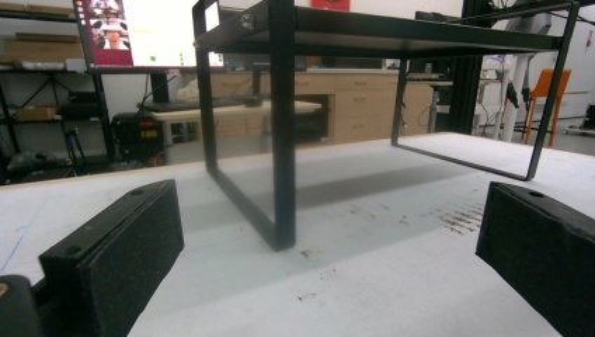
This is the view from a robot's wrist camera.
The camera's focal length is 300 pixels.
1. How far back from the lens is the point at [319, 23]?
Estimated at 18.2 centimeters.
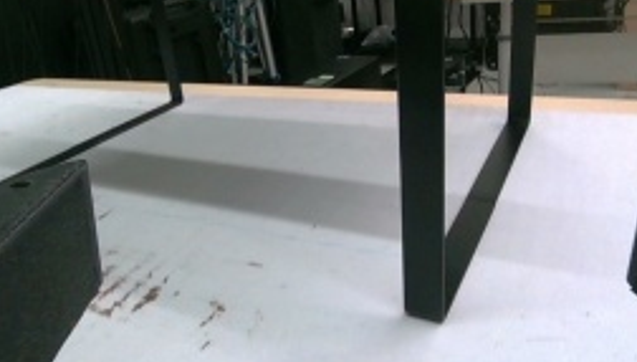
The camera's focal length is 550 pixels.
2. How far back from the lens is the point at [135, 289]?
Estimated at 24.2 centimeters.
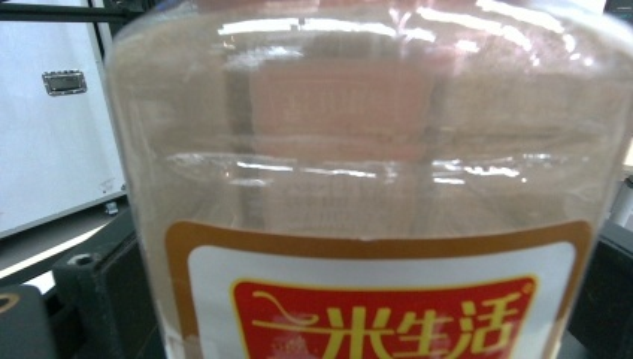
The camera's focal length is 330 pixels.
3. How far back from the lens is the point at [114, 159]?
Estimated at 173.9 centimeters.
